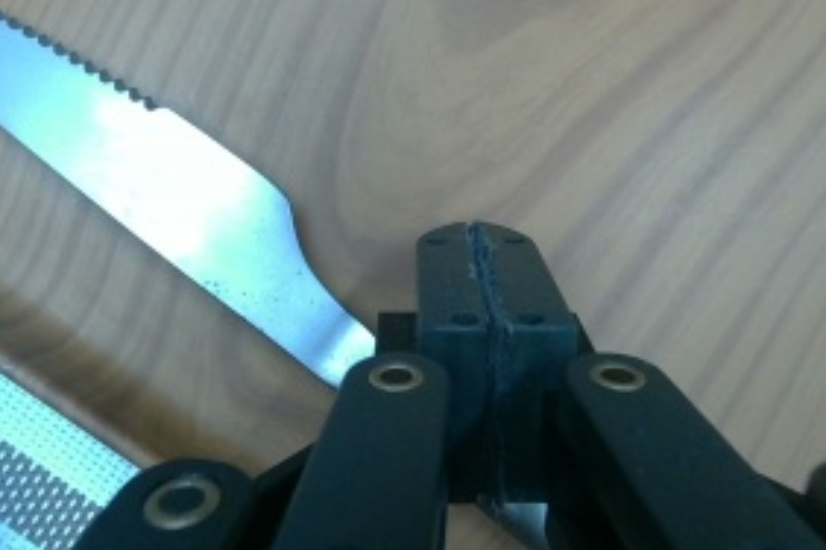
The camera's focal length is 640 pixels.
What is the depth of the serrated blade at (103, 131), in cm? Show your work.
Real span ≈ 1.9 cm
Edge pixels: (67, 179), (135, 91)
Span in pixels = √((135 - 67)² + (179 - 91)²) = 111 px
Distance = focal length · real span / span in pixels = 640 · 1.9 / 111 = 11.0 cm
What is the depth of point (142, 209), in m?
0.11
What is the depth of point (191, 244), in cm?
10.9
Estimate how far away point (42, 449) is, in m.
0.11
